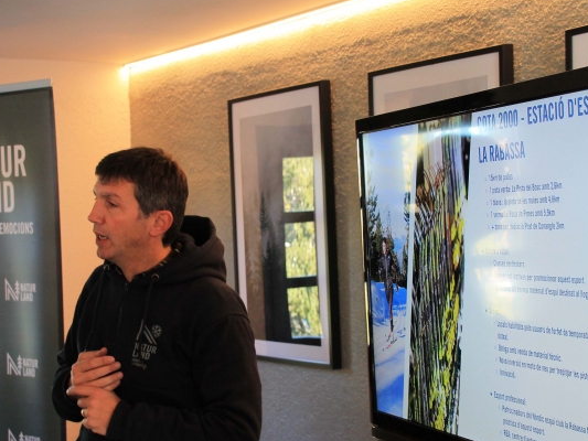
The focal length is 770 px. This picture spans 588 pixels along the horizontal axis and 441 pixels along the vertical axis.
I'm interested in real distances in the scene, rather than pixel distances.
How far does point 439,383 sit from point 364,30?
88.0 inches

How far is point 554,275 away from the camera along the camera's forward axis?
3.91 feet

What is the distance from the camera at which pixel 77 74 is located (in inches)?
176

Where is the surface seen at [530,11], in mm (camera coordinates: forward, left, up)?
(2807, -840, 745)

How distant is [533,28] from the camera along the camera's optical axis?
9.17ft

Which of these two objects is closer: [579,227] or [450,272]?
[579,227]

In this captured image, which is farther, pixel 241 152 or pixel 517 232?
pixel 241 152

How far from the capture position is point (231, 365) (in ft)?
5.53

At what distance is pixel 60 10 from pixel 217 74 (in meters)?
0.98

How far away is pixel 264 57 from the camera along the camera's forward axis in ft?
12.5

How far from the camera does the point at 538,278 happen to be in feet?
4.01

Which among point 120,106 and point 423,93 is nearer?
point 423,93

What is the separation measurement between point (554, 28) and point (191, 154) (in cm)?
212

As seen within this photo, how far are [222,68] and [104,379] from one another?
255 cm

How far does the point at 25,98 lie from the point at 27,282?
29.2 inches

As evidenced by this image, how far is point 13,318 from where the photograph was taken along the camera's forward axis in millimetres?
3046

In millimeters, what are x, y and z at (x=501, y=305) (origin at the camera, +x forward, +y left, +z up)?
(1289, -343, -142)

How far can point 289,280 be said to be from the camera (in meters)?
3.62

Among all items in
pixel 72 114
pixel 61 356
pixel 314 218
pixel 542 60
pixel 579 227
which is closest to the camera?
pixel 579 227

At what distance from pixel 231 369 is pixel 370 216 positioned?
45cm

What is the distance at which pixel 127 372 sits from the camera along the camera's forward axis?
6.01ft

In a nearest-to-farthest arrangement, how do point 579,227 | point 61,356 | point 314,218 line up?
1. point 579,227
2. point 61,356
3. point 314,218

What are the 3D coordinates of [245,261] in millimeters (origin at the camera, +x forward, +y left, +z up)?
(3850, 245, -208)
